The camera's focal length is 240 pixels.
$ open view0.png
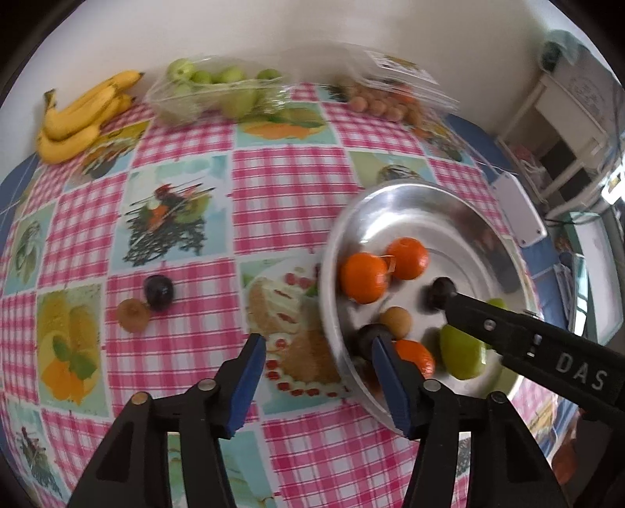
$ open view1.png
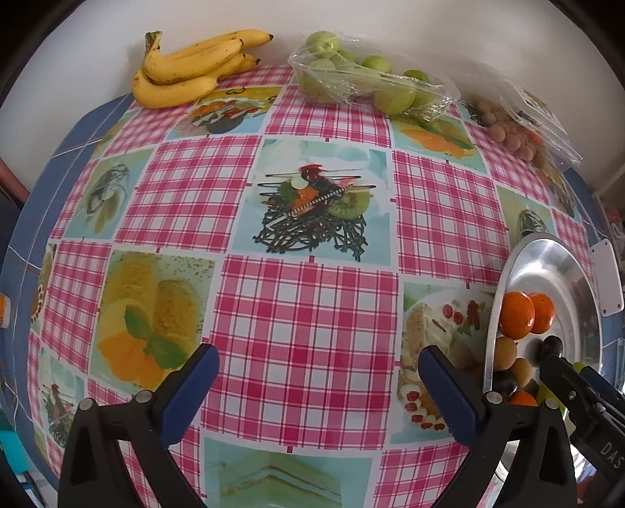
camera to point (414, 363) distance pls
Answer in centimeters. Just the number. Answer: 14.6
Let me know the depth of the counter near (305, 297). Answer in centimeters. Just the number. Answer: 15.7
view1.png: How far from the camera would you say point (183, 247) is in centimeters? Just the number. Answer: 16.5
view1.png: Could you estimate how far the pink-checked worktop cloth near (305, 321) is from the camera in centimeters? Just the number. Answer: 15.2
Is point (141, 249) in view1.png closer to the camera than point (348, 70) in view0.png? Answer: Yep.
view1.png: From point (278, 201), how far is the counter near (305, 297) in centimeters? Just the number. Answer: 7.9
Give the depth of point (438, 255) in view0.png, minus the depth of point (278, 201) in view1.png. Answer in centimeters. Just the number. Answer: 4.2
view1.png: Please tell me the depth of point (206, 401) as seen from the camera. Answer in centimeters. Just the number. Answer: 13.2
